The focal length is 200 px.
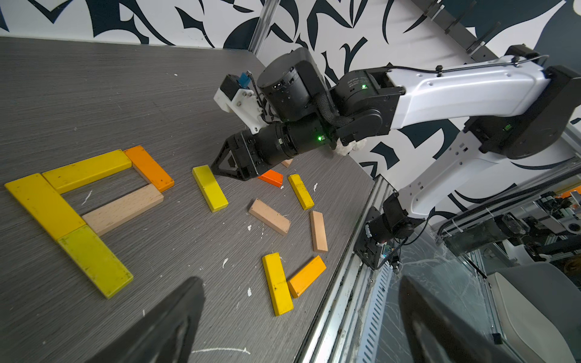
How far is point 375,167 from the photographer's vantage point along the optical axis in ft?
2.771

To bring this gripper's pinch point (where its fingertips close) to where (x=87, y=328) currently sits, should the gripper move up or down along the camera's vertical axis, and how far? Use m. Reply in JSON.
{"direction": "down", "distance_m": 0.108}

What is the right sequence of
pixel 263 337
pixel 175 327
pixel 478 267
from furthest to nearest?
pixel 478 267
pixel 263 337
pixel 175 327

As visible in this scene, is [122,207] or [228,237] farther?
[228,237]

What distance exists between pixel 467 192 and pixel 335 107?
73.0 centimetres

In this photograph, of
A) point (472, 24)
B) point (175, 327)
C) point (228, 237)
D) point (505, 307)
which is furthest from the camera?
point (505, 307)

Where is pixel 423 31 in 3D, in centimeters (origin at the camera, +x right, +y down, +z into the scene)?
(38.9, -41.0, 61.5)

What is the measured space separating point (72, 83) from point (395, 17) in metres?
0.831

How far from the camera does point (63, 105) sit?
339 millimetres

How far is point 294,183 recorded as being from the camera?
51.8 cm

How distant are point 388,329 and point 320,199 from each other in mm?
305

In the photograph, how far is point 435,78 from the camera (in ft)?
0.817

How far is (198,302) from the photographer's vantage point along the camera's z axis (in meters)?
0.093

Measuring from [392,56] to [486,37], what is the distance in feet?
0.773

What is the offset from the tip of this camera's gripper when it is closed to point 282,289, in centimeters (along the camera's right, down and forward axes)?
(-2.3, 13.4, 25.2)

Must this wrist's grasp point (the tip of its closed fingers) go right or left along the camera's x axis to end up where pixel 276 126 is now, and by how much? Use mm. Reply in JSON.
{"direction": "left", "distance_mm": 27}

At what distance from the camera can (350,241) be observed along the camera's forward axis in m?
0.527

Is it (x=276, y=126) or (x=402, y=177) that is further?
(x=402, y=177)

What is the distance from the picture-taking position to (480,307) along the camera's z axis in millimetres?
669

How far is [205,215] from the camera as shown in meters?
0.362

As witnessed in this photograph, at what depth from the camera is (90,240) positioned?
25.0 cm

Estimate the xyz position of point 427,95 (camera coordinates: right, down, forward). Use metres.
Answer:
(0.163, -0.092, 0.250)

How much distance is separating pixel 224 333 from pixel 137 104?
0.433m

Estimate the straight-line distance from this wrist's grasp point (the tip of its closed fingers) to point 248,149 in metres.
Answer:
0.219

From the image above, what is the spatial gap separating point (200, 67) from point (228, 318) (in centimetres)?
61.4

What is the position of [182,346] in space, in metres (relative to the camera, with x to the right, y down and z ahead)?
(-0.046, 0.065, 0.081)

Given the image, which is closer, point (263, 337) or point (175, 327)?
point (175, 327)
